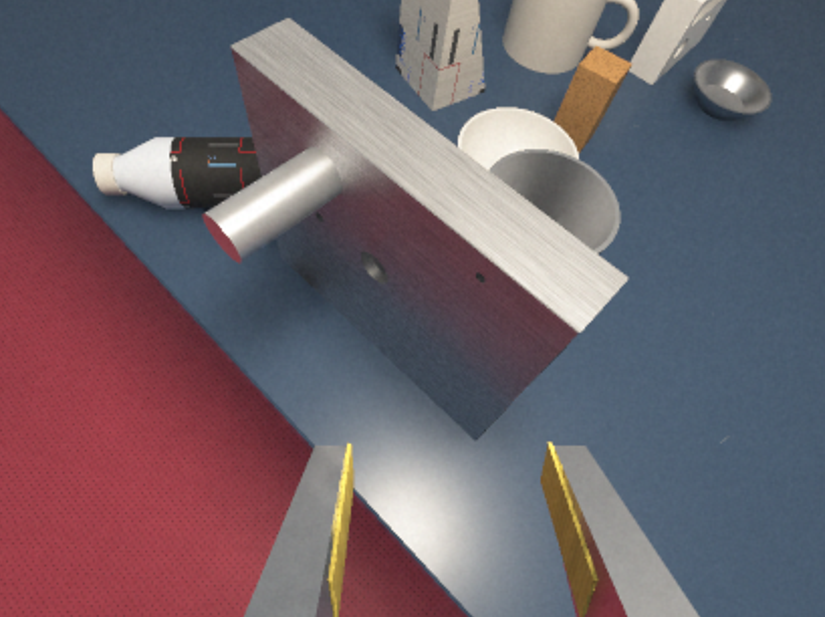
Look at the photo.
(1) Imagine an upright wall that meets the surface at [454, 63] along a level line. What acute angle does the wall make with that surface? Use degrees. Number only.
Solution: 0
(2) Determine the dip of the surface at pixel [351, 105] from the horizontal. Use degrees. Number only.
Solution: 0
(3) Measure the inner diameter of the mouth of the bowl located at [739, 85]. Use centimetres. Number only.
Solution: 8
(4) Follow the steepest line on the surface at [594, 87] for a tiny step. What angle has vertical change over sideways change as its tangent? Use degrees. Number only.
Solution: 90
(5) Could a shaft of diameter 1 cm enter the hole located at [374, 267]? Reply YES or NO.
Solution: YES
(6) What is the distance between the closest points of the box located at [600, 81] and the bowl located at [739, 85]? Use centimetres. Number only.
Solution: 12
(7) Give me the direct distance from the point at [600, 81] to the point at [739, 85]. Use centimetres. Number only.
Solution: 23
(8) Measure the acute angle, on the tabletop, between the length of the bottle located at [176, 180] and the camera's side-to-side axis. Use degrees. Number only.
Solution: 6
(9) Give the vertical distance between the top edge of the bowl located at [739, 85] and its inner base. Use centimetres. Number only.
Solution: 2
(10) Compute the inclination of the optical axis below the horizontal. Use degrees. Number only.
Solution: 61
